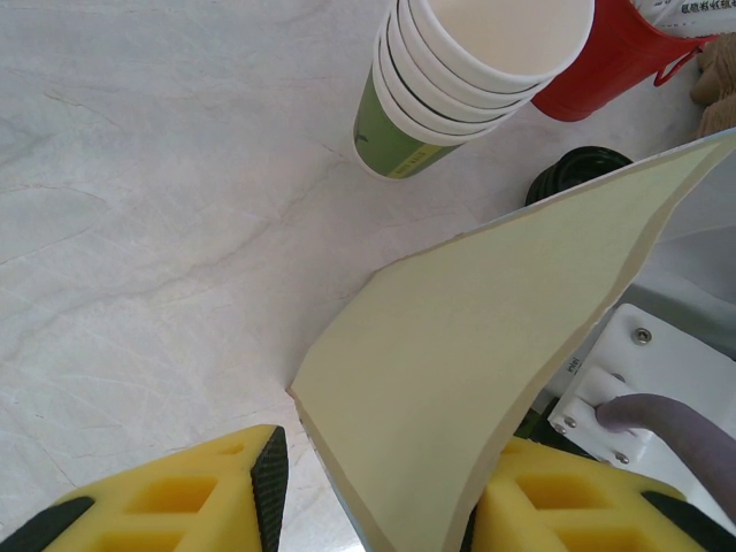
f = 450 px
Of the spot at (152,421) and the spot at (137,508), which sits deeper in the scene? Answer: spot at (152,421)
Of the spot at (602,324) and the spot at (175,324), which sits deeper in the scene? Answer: spot at (175,324)
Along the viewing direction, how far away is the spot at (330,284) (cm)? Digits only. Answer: 33
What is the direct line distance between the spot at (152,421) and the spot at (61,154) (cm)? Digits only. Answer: 19
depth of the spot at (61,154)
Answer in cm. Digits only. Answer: 30
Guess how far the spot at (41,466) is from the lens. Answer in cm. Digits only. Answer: 27
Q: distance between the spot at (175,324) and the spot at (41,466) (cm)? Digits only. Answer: 11
